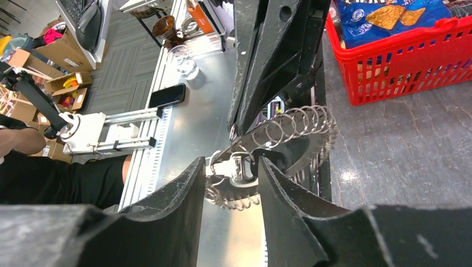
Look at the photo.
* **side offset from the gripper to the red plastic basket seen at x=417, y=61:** 328 millimetres to the right
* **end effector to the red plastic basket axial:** 283 millimetres
